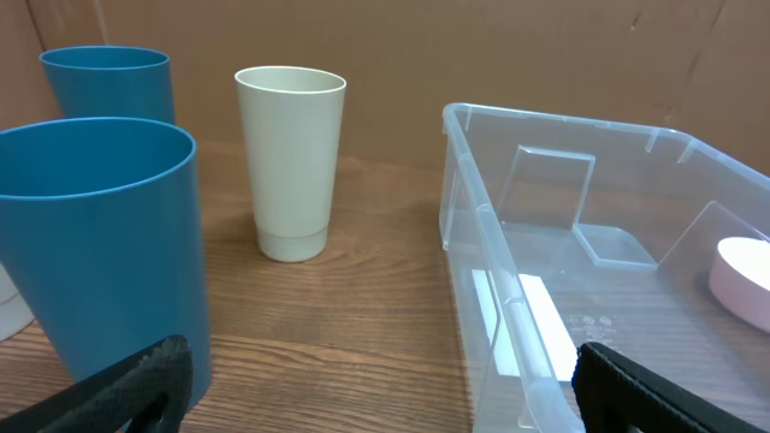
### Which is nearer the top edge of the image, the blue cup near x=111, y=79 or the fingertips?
the blue cup near x=111, y=79

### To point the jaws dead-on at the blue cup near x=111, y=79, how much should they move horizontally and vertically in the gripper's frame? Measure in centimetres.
20.6 to the left; 3.7 up

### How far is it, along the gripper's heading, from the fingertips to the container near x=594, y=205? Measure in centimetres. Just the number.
34.0

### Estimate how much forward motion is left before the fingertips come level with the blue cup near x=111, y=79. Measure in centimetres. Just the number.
23.5

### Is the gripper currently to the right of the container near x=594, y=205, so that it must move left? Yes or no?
no

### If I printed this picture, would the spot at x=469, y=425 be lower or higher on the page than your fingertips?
lower

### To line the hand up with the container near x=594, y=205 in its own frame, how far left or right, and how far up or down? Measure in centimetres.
24.1 to the right; 11.3 down

